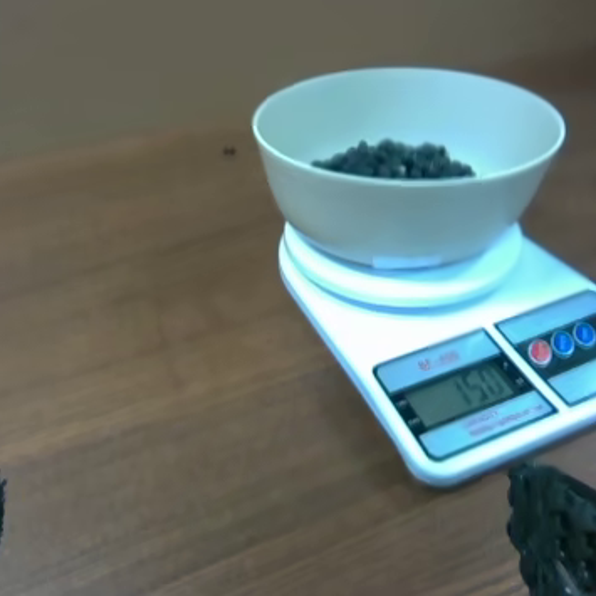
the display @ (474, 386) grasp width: 2.0 centimeters.
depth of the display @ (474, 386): 25.8 centimeters.
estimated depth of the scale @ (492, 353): 27.1 centimeters.
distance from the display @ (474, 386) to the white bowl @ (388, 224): 8.7 centimeters.
